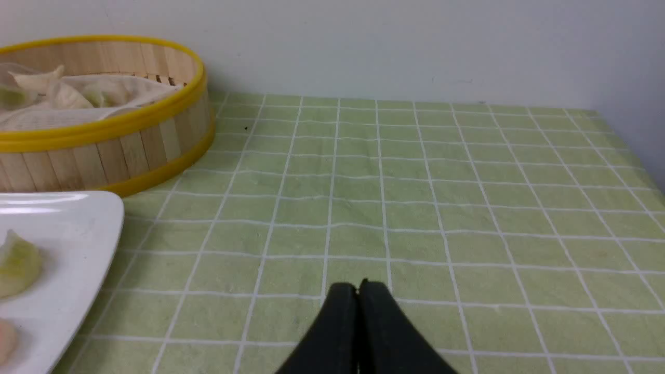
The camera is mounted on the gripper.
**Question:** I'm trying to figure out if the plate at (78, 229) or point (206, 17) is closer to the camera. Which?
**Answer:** The plate at (78, 229).

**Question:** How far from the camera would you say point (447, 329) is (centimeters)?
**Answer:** Roughly 30.5 cm.

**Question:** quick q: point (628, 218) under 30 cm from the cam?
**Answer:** No.

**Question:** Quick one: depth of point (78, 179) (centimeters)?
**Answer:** Roughly 39.0 cm.

